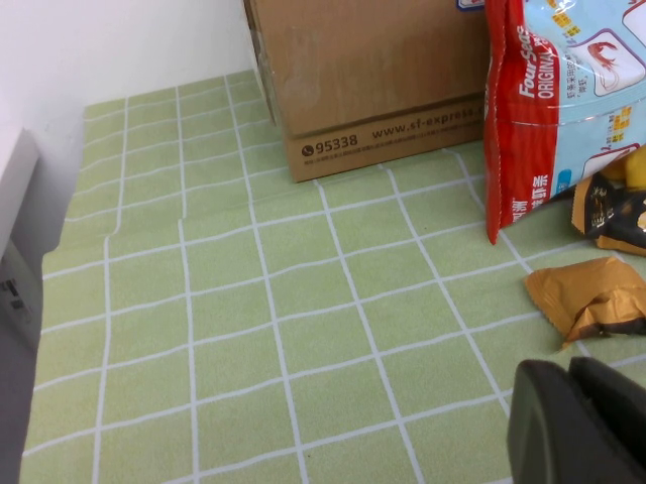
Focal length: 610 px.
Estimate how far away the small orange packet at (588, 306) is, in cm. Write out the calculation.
Physical size ≈ 3.7 cm
Edges: (582, 262), (592, 336)
Apparent size = √((592 − 582)² + (336 − 262)²) = 75 px
Depth = focal length × physical size ÷ apparent size = 610 × 3.7 ÷ 75 = 30.1 cm
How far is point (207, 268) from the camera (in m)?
0.385
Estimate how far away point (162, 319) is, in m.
0.357
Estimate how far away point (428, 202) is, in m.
0.403
